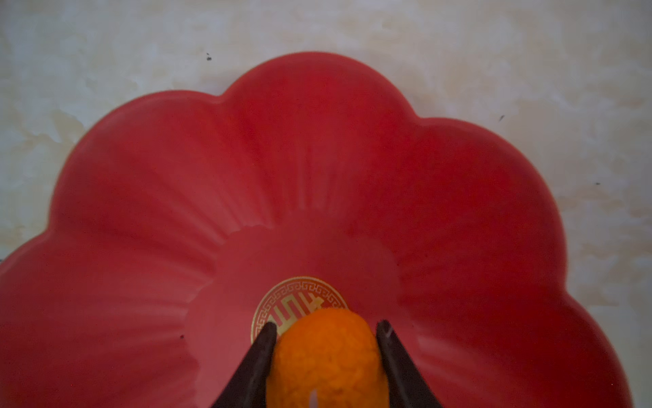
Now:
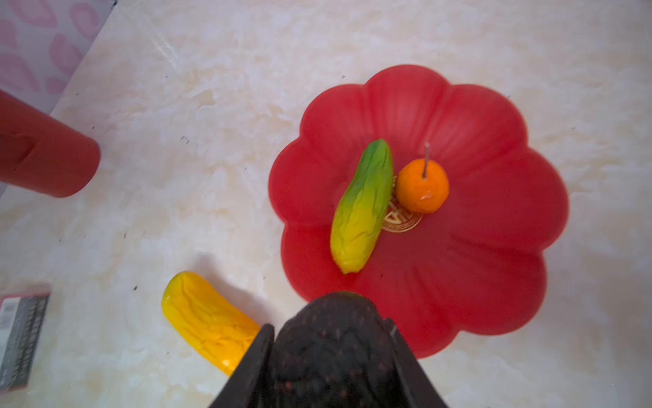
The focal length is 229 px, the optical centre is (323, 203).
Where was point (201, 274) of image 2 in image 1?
out of view
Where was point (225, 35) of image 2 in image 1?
out of view
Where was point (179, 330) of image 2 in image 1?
out of view
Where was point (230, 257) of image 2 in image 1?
out of view
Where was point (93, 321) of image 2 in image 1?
out of view
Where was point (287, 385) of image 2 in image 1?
moved
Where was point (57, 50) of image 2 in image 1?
out of view
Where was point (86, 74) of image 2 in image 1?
out of view
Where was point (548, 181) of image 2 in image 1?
[588, 364]
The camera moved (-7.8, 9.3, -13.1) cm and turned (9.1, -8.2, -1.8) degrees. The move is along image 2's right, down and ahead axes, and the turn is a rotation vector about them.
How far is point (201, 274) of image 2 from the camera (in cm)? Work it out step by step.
In image 1: out of view, so can't triangulate
Estimated depth ≈ 26.2 cm
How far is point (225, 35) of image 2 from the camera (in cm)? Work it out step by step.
In image 1: out of view, so can't triangulate
Estimated depth ≈ 36.7 cm
